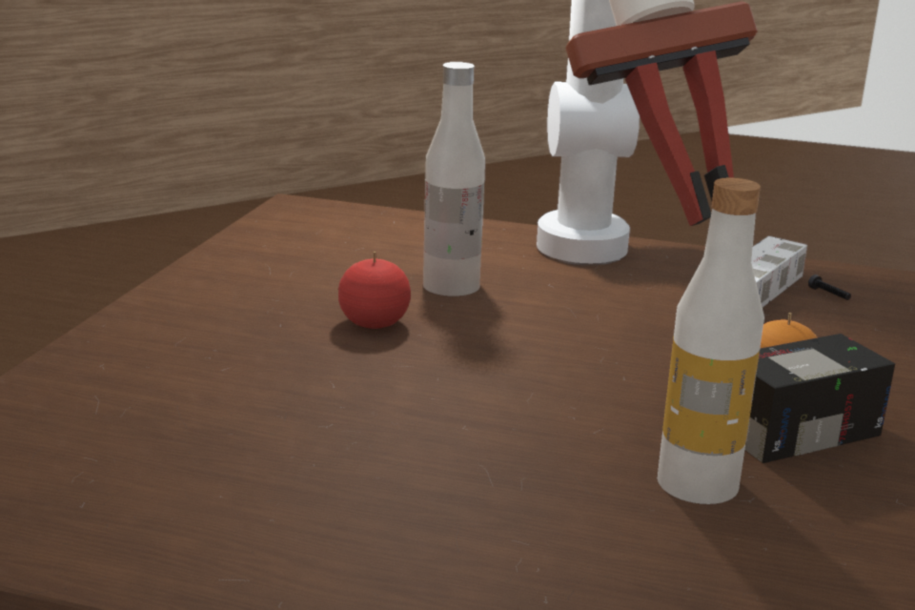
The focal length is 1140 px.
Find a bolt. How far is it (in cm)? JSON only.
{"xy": [819, 283], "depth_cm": 121.2}
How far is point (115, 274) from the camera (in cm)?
354.6
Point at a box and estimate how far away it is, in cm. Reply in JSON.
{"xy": [817, 396], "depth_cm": 87.4}
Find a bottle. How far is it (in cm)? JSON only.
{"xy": [454, 192], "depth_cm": 112.8}
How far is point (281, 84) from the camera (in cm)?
419.6
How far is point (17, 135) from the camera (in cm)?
373.0
